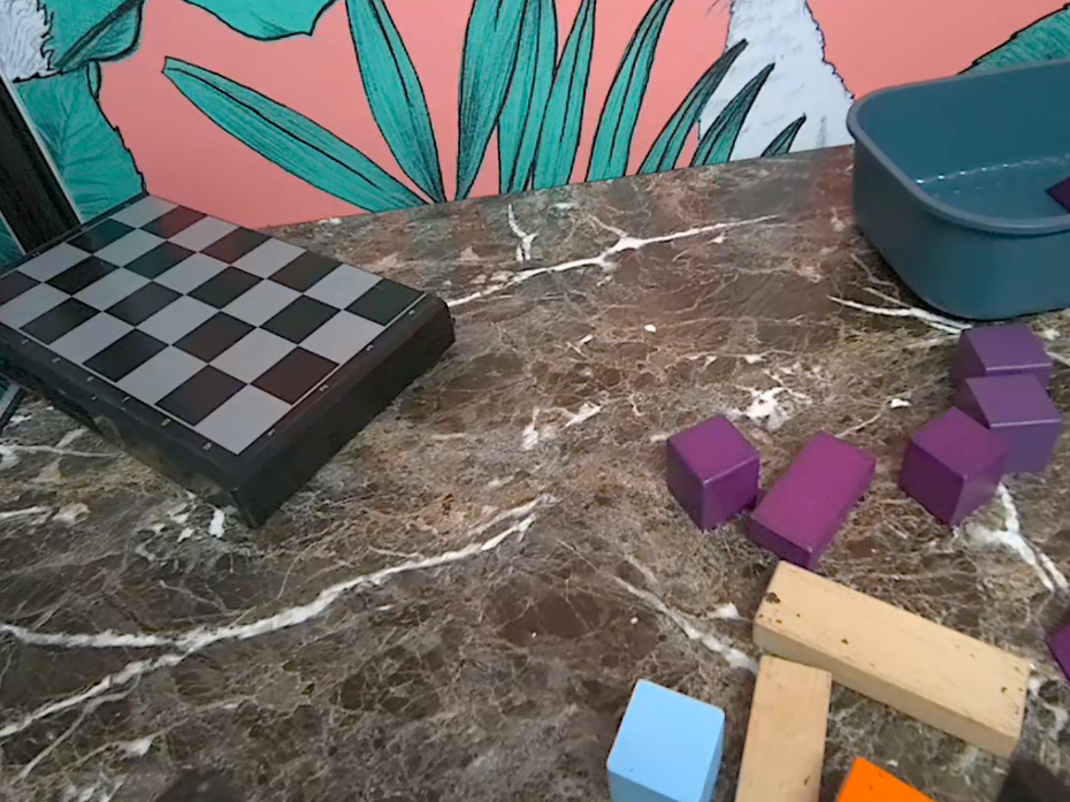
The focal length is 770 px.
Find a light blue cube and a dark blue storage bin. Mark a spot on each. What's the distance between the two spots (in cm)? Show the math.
Light blue cube: pixel (663, 766), depth ≈ 23.0 cm
Dark blue storage bin: pixel (969, 143), depth ≈ 50.8 cm
Difference in the image plane ≈ 33.2 cm
Depth difference = 50.8 − 23.0 = 27.8 cm
Distance = √(difference in the image plane² + depth difference²) = √(33.2² + 27.8²) = 43.3 cm
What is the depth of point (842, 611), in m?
0.282
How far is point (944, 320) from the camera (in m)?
0.420
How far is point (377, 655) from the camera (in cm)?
29.8
